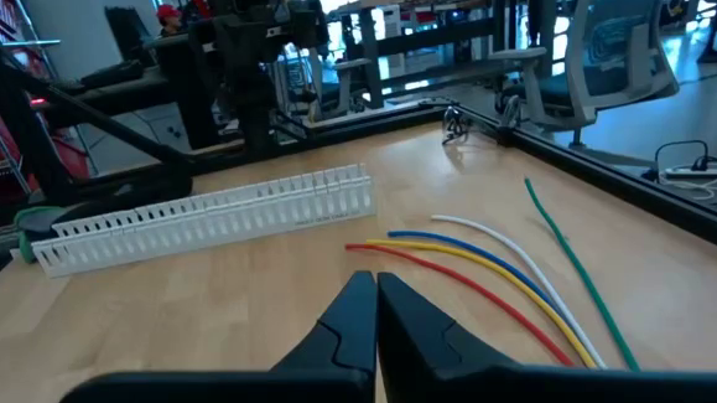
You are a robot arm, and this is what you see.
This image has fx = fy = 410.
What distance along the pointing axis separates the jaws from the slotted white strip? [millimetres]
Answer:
Around 333mm forward.
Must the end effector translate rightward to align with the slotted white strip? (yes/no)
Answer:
no
